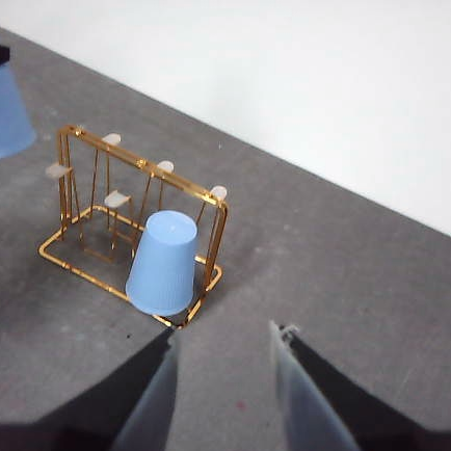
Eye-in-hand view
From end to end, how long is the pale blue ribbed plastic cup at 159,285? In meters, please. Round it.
0.12
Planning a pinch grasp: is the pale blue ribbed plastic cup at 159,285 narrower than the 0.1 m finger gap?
yes
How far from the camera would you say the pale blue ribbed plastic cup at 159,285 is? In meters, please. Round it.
0.52
